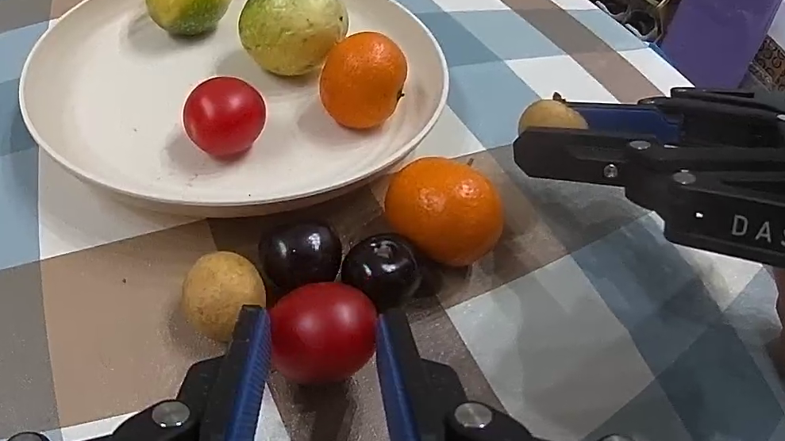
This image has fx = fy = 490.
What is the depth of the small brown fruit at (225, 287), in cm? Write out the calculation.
Physical size ≈ 2.9 cm
Edges: (190, 323), (252, 262)
Size in the image = sqrt((252 - 190)^2 + (323 - 262)^2) = 87 px
Depth = focal length * physical size / size in the image = 490 * 2.9 / 87 = 16.3 cm
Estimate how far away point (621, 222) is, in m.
0.224
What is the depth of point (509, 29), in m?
0.349
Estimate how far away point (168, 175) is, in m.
0.209
